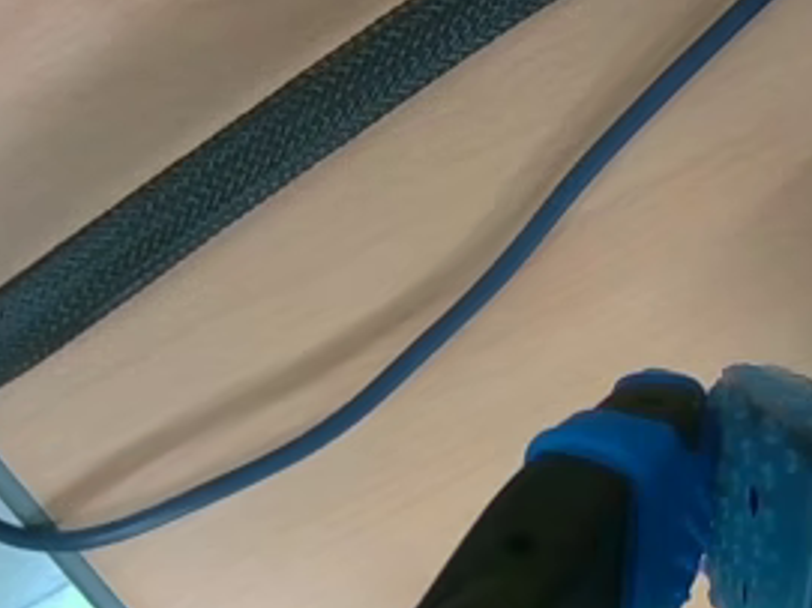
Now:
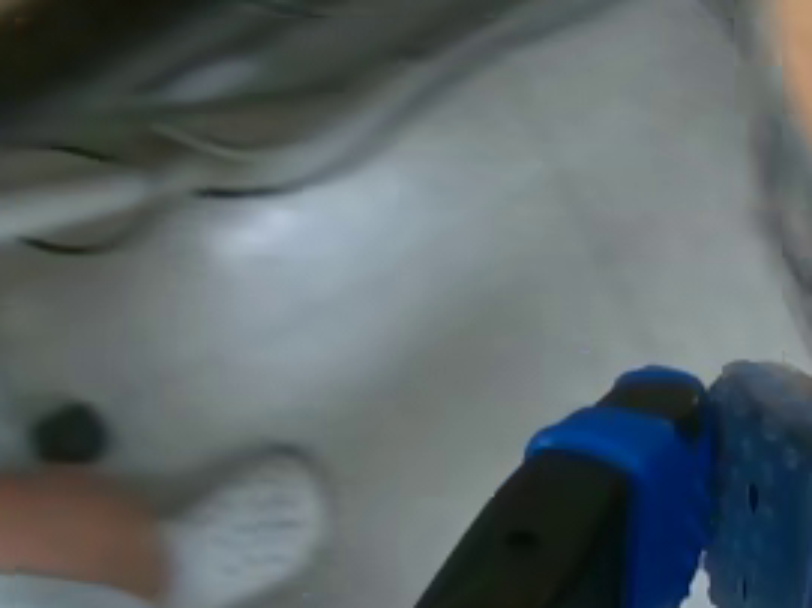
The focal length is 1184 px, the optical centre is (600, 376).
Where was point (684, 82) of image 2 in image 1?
out of view
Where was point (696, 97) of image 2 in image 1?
out of view
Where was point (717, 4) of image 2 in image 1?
out of view
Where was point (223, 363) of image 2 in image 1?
out of view
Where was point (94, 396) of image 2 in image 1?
out of view
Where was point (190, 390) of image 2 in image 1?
out of view
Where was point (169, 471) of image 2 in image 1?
out of view
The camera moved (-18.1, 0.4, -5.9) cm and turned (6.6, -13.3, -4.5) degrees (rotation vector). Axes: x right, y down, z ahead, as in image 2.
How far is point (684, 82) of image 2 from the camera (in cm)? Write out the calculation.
Match in image 1: out of view, so can't triangulate
Depth ≈ 103.3 cm
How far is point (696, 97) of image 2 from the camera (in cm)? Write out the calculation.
Match in image 1: out of view, so can't triangulate
Depth ≈ 103.7 cm
